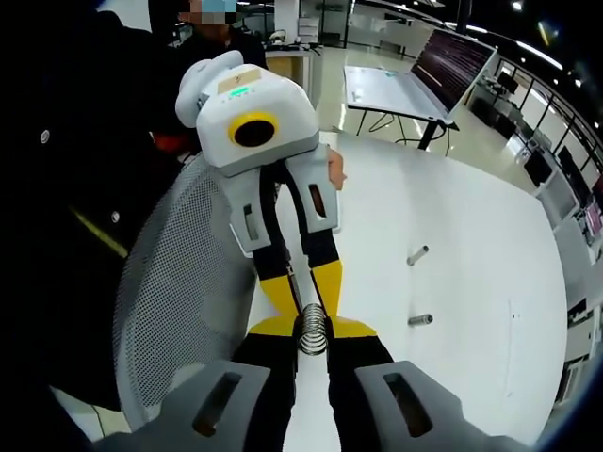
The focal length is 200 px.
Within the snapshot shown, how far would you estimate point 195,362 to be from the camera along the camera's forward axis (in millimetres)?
216

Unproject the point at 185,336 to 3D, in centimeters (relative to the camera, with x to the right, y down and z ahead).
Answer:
(-17.6, 15.0, 21.1)

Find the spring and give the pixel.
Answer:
[314, 331]

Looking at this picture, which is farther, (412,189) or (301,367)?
(412,189)

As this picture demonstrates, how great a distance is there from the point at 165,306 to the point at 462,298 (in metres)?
0.489

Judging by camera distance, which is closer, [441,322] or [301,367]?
[301,367]

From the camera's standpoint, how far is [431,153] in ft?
1.607

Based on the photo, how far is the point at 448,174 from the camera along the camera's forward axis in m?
0.450

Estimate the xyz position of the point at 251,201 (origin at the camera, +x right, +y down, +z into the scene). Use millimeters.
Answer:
(-43, -21, 139)

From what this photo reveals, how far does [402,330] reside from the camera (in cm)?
26.6

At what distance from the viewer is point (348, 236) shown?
34.9 centimetres

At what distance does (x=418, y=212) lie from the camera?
14.94 inches

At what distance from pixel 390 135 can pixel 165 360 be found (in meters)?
2.269

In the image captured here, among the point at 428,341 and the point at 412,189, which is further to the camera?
the point at 412,189

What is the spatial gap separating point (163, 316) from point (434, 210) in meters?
0.532

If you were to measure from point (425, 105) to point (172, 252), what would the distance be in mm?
587

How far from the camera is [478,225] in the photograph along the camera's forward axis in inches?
14.51

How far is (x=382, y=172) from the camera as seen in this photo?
433 mm
